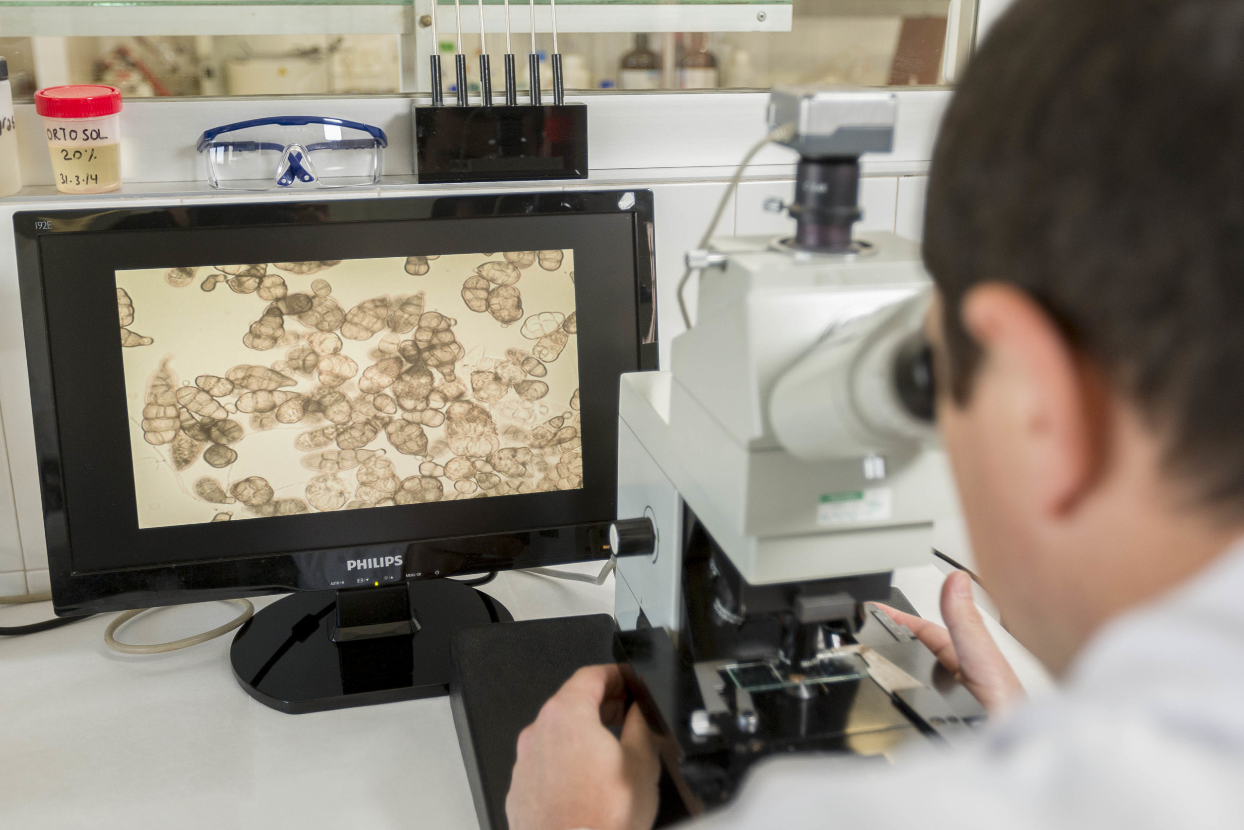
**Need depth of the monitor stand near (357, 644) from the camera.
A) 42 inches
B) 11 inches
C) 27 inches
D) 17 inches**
A

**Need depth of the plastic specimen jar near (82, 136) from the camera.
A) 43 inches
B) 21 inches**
A

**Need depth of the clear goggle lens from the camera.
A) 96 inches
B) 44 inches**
B

